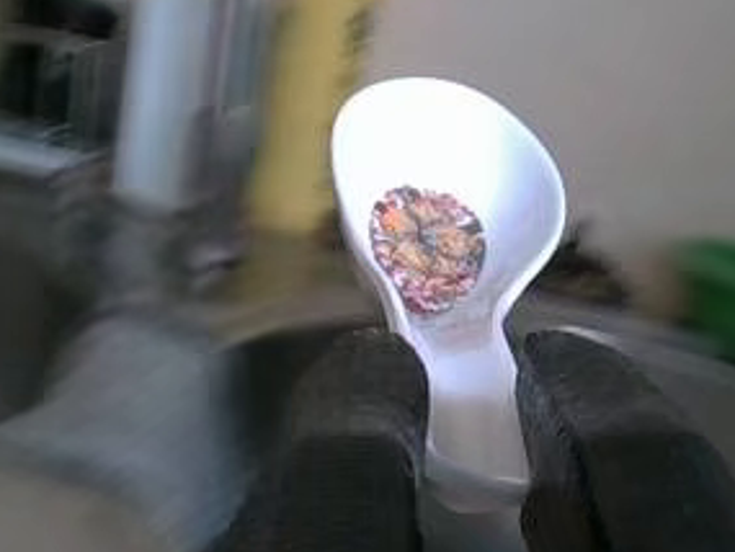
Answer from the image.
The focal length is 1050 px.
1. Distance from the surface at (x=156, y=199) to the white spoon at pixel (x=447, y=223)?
Roughly 42.9 cm
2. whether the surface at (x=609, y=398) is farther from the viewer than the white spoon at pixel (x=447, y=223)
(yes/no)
No
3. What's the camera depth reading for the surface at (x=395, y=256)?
Roughly 14.9 cm
